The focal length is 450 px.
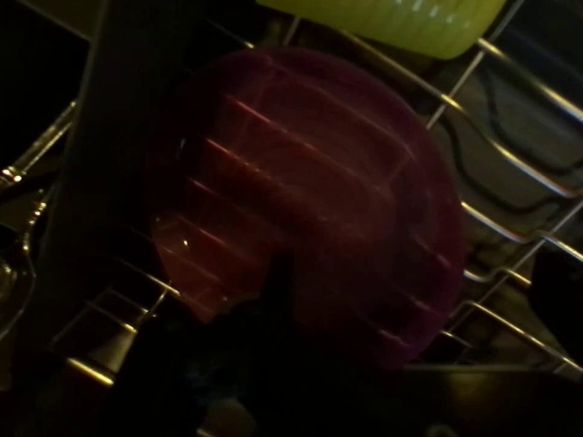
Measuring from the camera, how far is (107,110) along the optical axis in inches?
6.91

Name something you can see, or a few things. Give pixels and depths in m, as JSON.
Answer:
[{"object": "purple plate", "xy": [324, 182], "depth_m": 0.258}, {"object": "yellow-green dish", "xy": [415, 23], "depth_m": 0.164}]

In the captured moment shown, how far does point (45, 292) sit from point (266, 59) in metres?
0.157

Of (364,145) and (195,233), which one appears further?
(195,233)

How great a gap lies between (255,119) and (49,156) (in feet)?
0.336

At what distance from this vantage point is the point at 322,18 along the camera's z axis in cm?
17.4

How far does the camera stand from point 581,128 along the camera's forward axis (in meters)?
0.225

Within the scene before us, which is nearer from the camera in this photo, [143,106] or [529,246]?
[143,106]

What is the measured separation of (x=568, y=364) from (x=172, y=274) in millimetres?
269

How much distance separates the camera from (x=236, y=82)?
24.3cm

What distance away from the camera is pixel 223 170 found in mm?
274

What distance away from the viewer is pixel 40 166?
21.2 centimetres

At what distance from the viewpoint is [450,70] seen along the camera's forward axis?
22.3 centimetres

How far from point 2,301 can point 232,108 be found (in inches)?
5.56

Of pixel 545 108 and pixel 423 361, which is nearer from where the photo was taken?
pixel 545 108

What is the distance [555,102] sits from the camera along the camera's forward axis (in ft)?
0.732

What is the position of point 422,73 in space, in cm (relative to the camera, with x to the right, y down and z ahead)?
(6.8, -7.6, 22.8)

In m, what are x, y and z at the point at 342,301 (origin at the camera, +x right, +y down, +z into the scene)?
(0.033, 0.053, 0.284)
